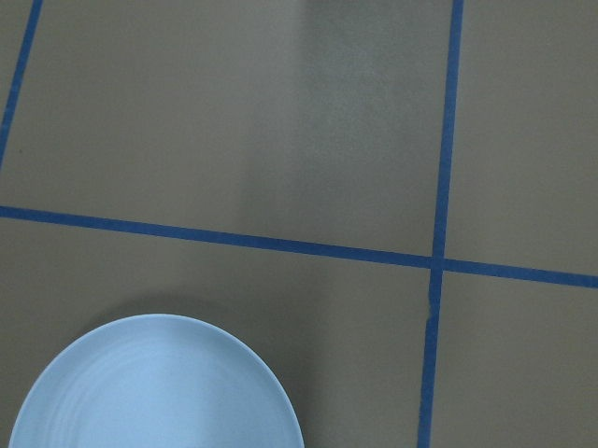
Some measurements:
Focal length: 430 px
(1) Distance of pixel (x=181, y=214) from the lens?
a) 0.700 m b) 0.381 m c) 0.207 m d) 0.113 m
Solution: b
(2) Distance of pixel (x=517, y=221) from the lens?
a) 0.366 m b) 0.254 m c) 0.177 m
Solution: a
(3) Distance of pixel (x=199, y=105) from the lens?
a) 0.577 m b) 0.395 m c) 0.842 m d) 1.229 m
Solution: b
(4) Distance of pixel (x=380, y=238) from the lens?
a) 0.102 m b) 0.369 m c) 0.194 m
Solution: b
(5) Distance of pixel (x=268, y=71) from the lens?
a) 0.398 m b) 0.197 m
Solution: a
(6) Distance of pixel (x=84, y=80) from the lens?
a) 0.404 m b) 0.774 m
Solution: a
